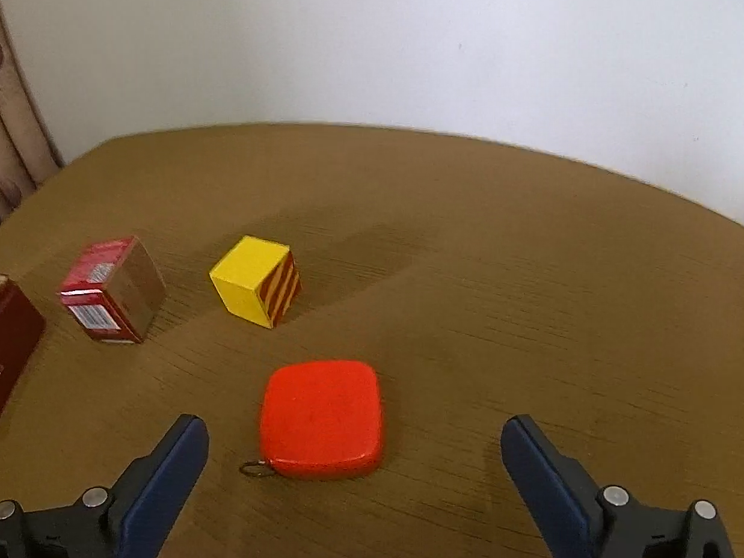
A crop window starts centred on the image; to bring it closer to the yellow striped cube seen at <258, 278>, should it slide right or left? Left
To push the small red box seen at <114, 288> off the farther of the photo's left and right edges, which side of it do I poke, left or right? Left
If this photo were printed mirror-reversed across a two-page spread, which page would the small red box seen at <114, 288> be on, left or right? Right
